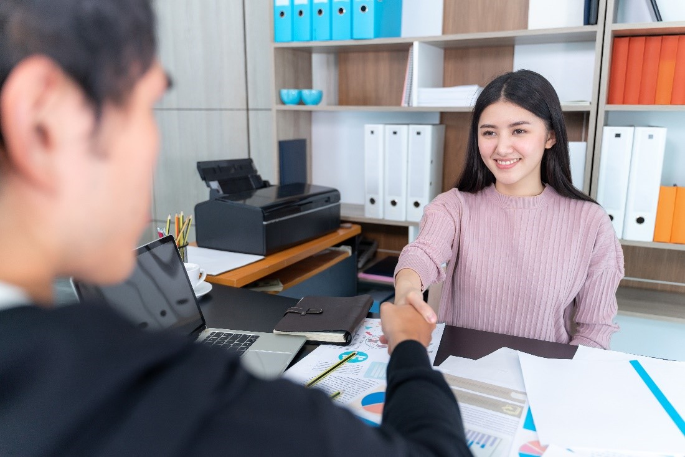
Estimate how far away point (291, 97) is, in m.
2.78
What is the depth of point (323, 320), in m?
1.28
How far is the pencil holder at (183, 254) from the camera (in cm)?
180.4
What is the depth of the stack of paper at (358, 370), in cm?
108.3
